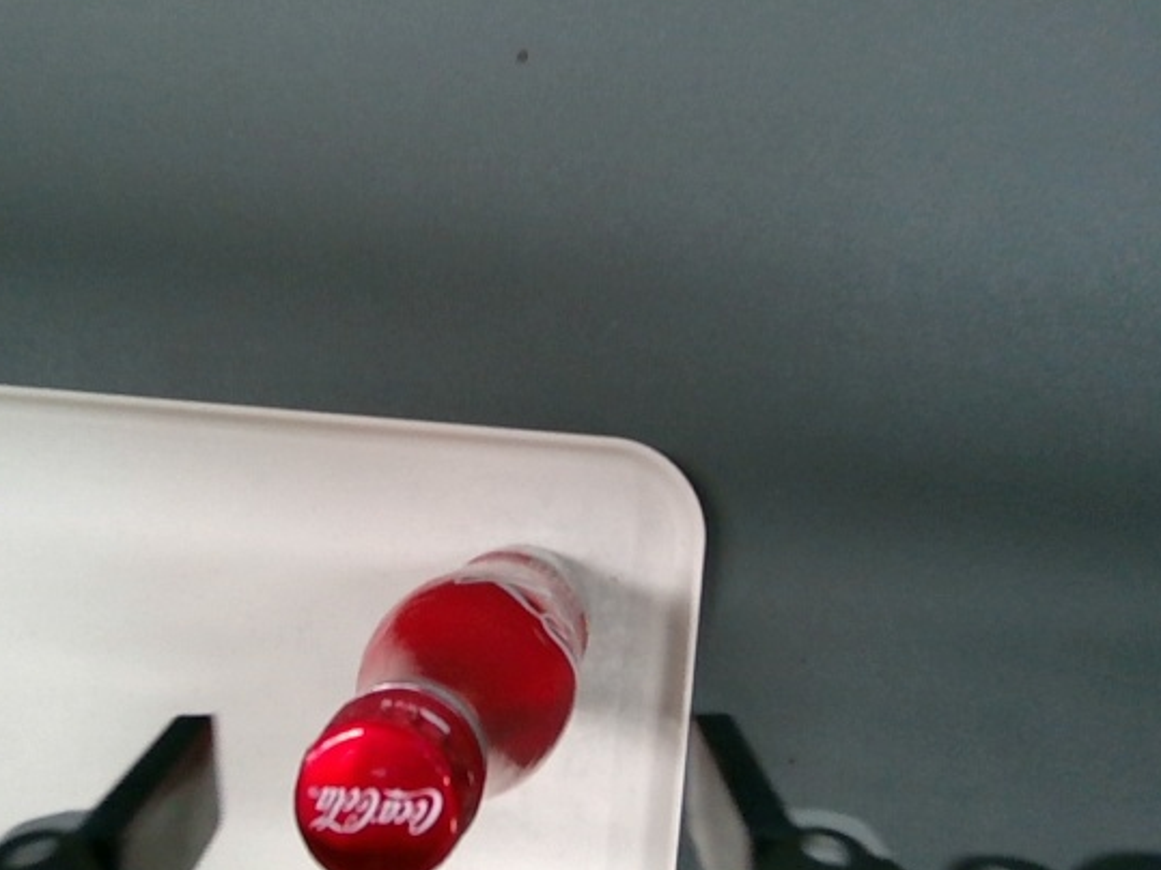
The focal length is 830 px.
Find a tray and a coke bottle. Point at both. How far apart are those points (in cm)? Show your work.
Tray: at (44, 571), depth ≈ 32.7 cm
Coke bottle: at (459, 707), depth ≈ 14.7 cm
Gap across the image ≈ 17.3 cm
Depth gap = 32.7 − 14.7 = 18.0 cm
Distance = √(gap across the image² + depth gap²) = √(17.3² + 18.0²) = 25.0 cm
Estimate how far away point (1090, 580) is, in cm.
28.9
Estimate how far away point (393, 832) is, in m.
0.131
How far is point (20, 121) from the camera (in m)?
0.337
